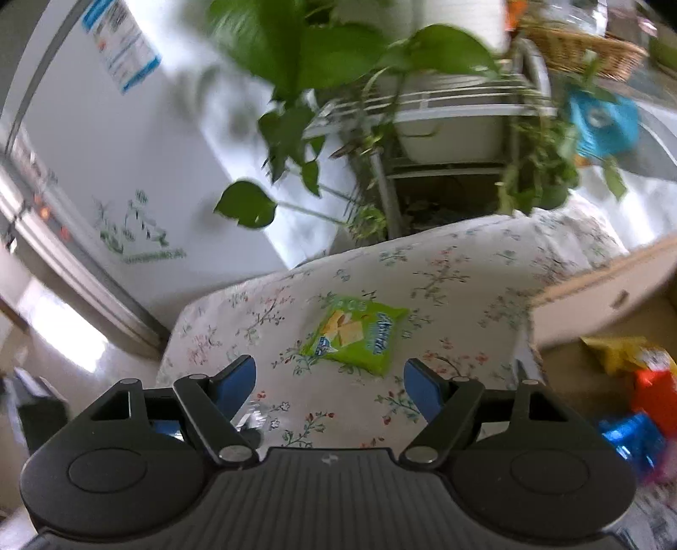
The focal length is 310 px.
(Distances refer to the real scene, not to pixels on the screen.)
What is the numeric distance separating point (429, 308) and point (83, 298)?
758mm

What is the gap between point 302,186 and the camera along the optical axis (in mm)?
396

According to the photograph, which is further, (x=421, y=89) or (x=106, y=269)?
(x=106, y=269)

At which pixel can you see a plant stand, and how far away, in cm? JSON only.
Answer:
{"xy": [465, 111], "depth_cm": 20.4}

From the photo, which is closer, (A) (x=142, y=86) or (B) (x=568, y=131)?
(B) (x=568, y=131)

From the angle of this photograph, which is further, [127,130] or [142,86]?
[127,130]

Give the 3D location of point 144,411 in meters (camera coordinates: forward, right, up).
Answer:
(0.066, -0.047, -0.031)

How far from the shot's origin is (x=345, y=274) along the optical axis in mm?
352

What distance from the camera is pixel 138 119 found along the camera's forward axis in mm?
238

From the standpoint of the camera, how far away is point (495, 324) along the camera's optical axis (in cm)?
24.2

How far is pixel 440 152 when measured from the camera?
0.483 metres

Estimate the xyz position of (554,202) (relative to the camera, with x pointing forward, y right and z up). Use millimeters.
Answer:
(249, 228, 87)

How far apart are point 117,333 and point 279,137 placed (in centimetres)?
76.2

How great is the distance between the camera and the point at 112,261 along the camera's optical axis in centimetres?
52.3

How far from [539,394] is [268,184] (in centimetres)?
32.4

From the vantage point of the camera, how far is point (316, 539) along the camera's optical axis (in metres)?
0.036

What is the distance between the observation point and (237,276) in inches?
16.47

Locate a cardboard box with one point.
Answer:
(601, 296)

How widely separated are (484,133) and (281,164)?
338 mm
